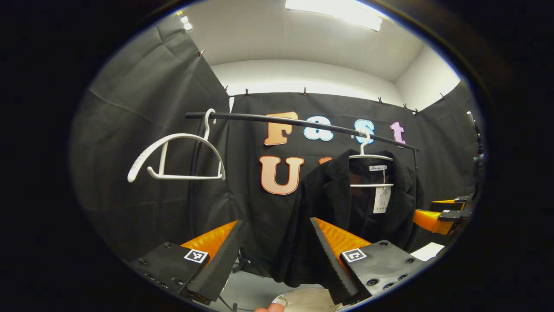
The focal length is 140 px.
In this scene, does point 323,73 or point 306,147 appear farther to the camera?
point 323,73

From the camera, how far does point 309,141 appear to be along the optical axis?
104.5 cm

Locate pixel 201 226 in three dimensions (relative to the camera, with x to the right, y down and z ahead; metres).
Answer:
(-0.500, 0.528, 0.723)

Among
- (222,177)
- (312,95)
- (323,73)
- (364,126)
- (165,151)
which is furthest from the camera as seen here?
(323,73)

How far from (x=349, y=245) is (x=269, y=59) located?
256.5 cm

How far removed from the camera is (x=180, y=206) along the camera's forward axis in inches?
21.43

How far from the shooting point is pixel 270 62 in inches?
67.98

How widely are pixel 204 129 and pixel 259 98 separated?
42.87 inches

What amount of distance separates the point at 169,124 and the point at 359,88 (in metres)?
2.287

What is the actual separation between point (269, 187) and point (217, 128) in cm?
67.3

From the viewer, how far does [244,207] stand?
105.8 centimetres

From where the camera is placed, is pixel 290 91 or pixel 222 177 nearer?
pixel 222 177

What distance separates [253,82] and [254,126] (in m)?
1.020

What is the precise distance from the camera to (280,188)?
3.303 feet

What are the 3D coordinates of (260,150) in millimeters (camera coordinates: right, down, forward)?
(-122, -65, 1113)

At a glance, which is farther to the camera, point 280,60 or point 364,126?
point 280,60

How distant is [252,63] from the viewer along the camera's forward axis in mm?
1745

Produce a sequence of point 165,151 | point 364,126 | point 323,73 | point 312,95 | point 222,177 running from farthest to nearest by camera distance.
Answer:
point 323,73 → point 312,95 → point 364,126 → point 222,177 → point 165,151

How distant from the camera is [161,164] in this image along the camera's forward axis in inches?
5.98

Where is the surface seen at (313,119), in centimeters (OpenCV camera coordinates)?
(31.4, -35.7, 108.2)

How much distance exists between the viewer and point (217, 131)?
3.276 feet

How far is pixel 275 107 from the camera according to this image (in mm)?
1180

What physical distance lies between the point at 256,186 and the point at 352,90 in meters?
1.924
